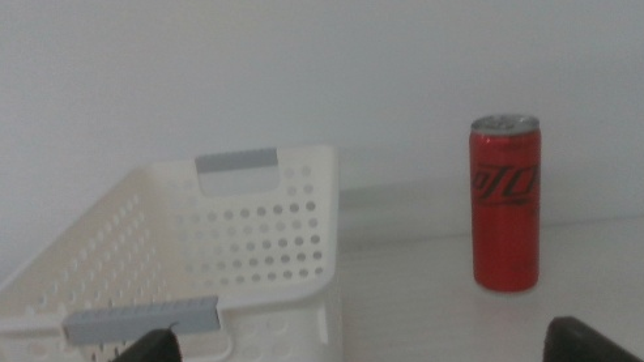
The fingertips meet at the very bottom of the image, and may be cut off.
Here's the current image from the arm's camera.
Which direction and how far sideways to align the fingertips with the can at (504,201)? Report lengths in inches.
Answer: Right 4.8 in.
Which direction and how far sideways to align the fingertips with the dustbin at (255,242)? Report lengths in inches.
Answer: Left 3.4 in.
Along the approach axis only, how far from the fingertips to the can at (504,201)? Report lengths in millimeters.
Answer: Roughly 335 mm.
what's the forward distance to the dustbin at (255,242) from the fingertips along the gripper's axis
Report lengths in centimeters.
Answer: Roughly 39.7 cm.
